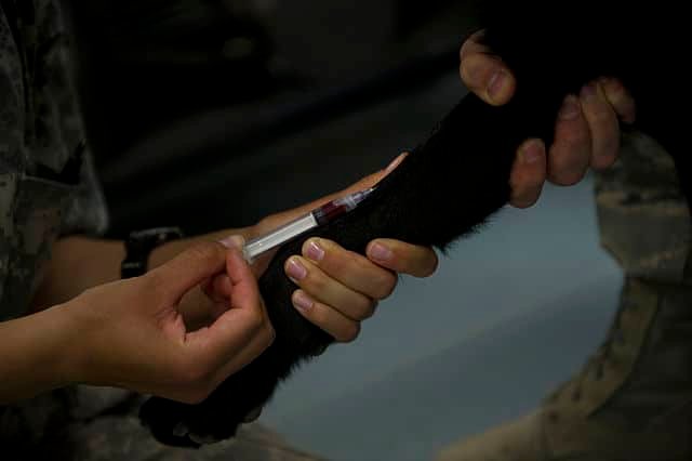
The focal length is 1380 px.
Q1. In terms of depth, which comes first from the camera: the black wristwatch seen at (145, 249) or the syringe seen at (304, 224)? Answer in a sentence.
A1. The nearer one is the syringe.

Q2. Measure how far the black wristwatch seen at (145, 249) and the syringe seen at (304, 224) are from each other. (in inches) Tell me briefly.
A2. Somewhere around 7.3 inches.

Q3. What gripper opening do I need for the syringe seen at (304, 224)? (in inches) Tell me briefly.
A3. Probably around 0.4 inches.

